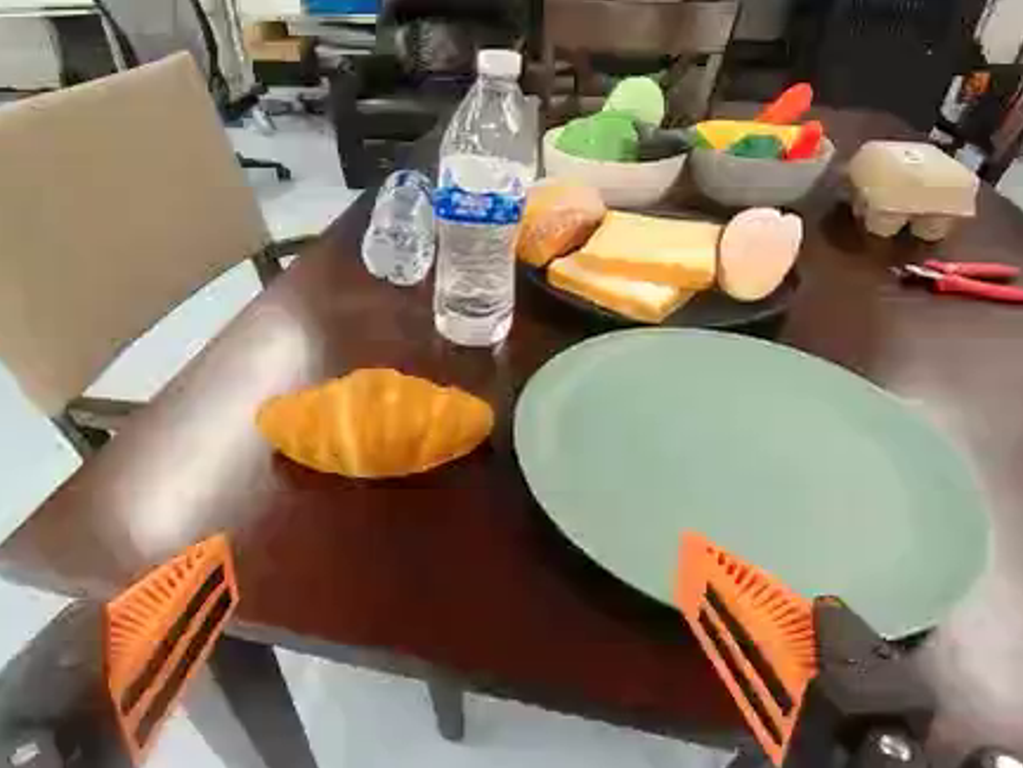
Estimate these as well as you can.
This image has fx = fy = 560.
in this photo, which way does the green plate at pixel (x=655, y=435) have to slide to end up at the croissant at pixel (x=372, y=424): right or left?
Left
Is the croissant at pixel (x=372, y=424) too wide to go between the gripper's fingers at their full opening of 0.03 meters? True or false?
True
